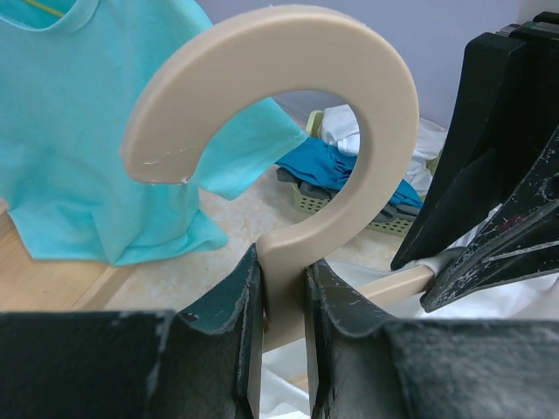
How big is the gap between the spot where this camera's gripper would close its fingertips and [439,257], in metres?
0.079

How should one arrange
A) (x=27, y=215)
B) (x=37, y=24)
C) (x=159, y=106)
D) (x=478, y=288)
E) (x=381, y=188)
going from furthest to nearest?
(x=27, y=215)
(x=37, y=24)
(x=478, y=288)
(x=381, y=188)
(x=159, y=106)

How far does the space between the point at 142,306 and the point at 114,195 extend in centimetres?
20.3

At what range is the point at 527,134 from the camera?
6.20 inches

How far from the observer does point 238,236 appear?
0.642 m

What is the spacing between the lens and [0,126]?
457mm

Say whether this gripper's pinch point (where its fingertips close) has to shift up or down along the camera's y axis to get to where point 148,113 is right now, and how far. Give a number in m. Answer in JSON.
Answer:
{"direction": "up", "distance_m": 0.041}

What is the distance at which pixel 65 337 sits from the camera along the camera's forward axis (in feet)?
0.107

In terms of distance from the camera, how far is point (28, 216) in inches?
22.35

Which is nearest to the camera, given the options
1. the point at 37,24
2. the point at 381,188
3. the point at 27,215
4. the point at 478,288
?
the point at 381,188

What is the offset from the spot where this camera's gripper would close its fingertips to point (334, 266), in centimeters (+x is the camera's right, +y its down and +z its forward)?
(9.0, 8.4, 47.5)

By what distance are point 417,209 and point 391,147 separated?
0.549 metres

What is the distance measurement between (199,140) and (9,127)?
20.54 inches

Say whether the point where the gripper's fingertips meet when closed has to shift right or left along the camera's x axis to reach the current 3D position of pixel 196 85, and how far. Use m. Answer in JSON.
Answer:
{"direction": "left", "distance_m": 0.020}

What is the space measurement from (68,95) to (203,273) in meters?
0.340

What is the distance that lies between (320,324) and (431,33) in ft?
2.095

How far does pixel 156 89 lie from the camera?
7.3cm

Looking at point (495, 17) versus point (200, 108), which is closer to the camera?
point (200, 108)

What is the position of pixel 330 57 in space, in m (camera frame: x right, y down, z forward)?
(0.011, -0.035, 0.078)

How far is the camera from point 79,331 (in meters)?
0.033

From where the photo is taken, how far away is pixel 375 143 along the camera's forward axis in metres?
0.099

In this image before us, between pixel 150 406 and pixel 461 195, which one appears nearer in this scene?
pixel 150 406

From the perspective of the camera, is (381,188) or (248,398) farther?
(381,188)

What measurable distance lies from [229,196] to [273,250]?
305 mm

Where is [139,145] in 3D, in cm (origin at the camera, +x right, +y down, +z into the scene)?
(-3.4, -1.5, 8.0)

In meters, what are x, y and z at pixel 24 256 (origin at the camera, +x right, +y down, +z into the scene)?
(-0.444, 0.079, 0.576)

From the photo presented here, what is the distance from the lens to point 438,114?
67.6 cm
